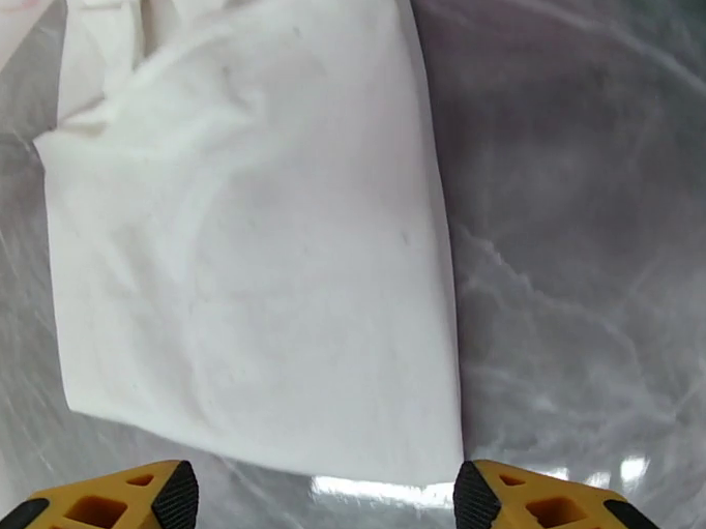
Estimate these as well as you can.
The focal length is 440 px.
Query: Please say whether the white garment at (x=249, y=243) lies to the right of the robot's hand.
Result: No.
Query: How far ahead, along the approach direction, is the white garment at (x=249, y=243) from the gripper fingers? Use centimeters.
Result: About 12 centimeters.
